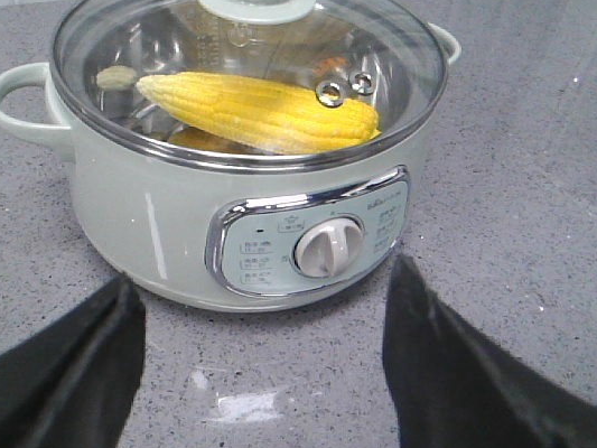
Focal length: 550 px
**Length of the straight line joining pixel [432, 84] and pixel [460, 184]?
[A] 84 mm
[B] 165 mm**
[B]

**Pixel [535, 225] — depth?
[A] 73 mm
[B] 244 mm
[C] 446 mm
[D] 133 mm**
[C]

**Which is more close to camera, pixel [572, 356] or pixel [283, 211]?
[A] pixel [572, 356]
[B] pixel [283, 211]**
[B]

